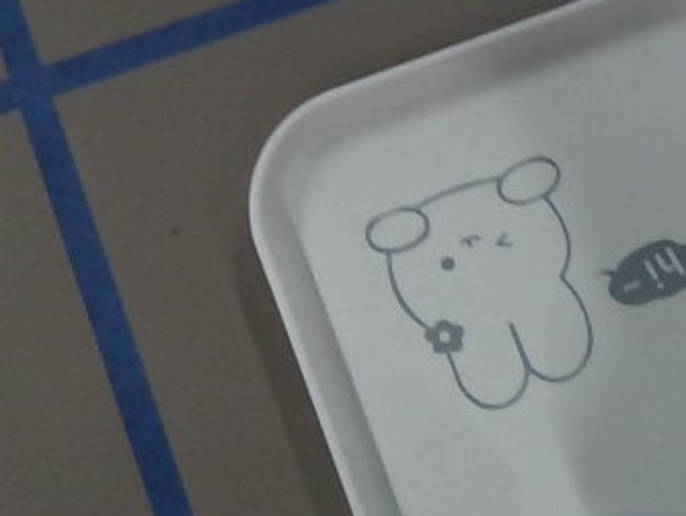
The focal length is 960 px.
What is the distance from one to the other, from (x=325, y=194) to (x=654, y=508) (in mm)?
129

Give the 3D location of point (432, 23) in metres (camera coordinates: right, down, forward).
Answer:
(0.027, -0.072, 0.290)

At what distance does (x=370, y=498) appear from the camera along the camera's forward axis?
0.262 m

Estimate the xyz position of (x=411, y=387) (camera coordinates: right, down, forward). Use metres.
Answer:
(0.019, 0.037, 0.270)

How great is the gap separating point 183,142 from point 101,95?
0.029 metres

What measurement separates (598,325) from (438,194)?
0.060m

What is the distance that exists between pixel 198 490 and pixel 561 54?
16.4 centimetres

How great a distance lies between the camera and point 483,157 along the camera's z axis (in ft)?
0.918

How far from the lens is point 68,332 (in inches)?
11.11

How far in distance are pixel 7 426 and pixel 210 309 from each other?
0.063 metres

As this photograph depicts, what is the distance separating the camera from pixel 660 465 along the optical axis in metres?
0.261

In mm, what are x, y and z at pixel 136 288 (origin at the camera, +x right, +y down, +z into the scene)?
(-58, 9, 283)

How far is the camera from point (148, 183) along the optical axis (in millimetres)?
288

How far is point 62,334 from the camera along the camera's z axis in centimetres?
28.2

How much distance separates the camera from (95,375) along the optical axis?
27.9 cm

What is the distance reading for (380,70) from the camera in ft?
0.948

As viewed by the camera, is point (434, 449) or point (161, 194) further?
point (161, 194)

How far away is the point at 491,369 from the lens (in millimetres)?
270

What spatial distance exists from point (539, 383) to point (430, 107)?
0.087m
